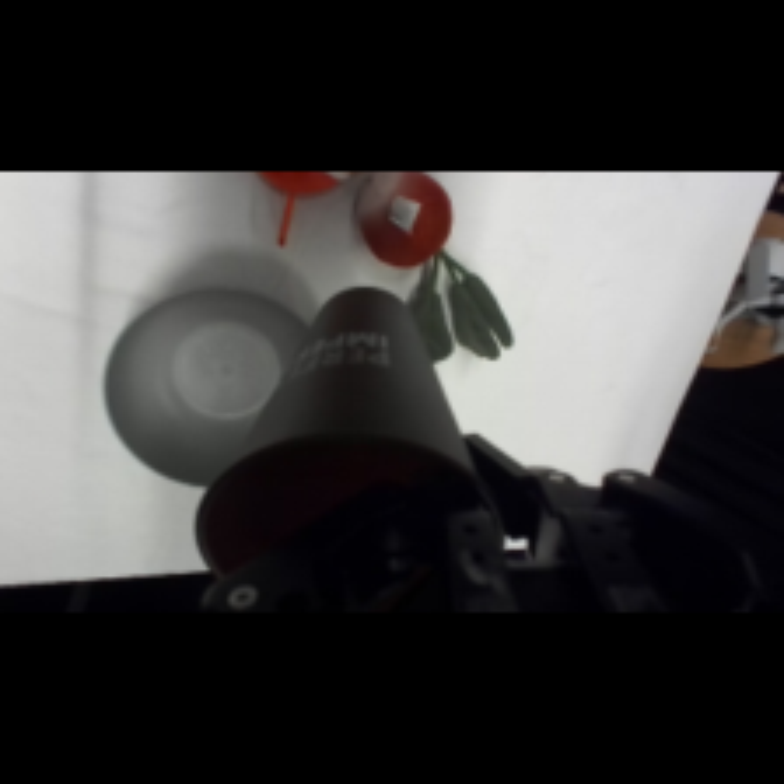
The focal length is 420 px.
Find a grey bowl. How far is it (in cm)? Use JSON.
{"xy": [190, 383], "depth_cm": 38.8}
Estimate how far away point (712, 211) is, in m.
0.508
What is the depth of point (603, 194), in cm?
45.5
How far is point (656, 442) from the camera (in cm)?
63.5
